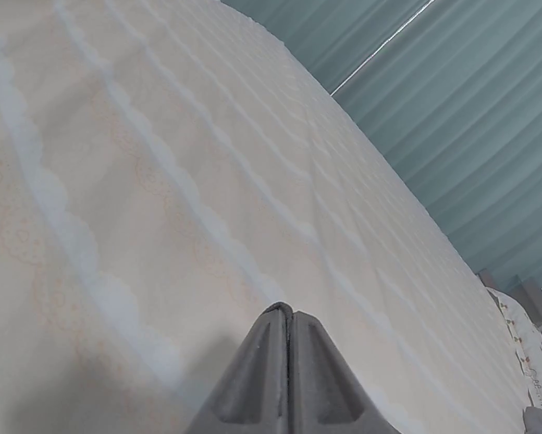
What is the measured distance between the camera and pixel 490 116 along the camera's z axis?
39.61 inches

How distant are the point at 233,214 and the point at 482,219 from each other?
60.74 inches

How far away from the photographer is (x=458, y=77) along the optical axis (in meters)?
1.001

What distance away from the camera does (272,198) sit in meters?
0.225

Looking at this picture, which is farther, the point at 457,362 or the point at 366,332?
the point at 457,362

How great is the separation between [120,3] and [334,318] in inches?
14.78

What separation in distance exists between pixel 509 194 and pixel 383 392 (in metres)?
1.496

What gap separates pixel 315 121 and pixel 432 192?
106.1 cm

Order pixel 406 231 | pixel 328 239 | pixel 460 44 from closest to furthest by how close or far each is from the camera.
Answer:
pixel 328 239
pixel 406 231
pixel 460 44

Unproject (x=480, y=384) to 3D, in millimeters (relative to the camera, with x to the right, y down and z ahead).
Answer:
(318, 275, 322)

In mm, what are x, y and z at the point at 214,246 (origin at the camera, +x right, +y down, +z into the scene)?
(-32, 17, 153)

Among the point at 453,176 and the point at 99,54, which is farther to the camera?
the point at 453,176

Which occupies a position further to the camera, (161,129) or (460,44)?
(460,44)

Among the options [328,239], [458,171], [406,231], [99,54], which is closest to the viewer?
[99,54]

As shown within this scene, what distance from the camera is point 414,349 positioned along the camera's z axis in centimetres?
24.4

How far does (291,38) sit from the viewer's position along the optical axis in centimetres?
122.5

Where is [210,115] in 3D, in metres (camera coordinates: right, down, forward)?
(-0.056, -0.091, 0.232)

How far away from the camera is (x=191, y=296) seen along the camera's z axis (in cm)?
12.5

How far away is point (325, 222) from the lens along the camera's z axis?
0.267m

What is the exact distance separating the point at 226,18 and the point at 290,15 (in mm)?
859

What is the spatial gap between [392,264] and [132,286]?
0.318 m

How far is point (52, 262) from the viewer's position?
0.088 metres

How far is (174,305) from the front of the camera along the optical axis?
0.116 m
